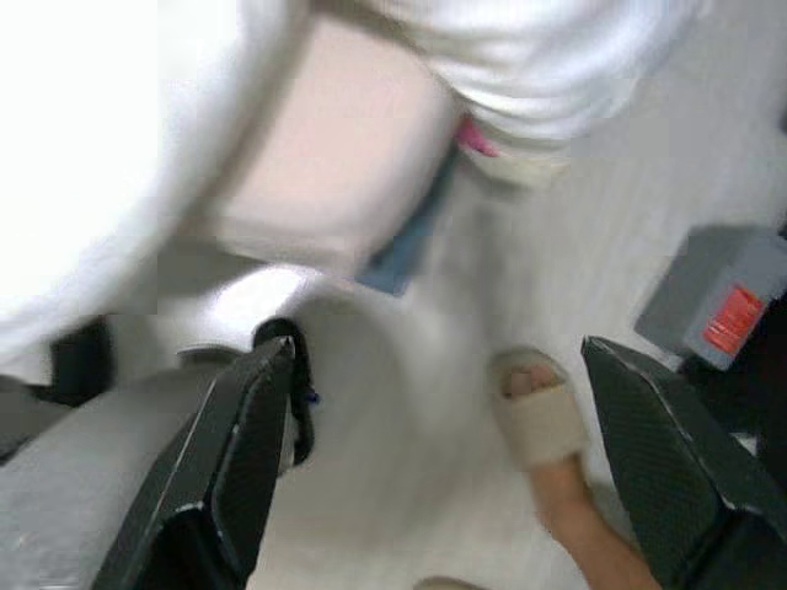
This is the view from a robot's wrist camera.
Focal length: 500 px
Verify: width of the red label @ (731, 326) > 60 mm? Return a boolean. -> False
I'm curious how wide the beige slipper @ (542, 424) is. No need to be exact. -> 113 mm.
How long does the beige slipper @ (542, 424) measure from end to end? No need to be exact. -> 159 mm.
Next: overall length of the red label @ (731, 326). No need to be exact. -> 81 mm.
